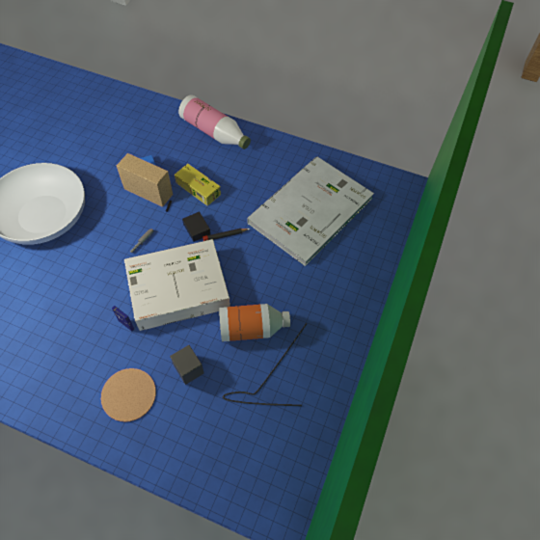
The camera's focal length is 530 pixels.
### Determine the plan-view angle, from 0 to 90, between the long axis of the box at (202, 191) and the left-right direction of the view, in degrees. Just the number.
40

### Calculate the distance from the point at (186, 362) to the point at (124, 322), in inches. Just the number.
6.1

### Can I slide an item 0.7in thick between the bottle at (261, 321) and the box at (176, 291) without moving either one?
no

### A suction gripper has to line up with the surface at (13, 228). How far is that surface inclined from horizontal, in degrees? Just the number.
24

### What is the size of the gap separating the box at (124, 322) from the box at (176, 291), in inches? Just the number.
0.4

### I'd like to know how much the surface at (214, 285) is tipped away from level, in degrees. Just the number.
0

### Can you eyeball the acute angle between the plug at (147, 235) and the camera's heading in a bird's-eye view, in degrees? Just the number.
32

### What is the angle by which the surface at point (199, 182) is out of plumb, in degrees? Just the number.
90

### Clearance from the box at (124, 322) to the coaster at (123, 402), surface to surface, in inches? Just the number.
3.0

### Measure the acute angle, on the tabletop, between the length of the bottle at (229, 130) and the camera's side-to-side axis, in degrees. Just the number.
39

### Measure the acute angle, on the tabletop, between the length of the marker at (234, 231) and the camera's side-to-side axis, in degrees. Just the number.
16

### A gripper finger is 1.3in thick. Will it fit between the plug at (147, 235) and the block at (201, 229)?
yes

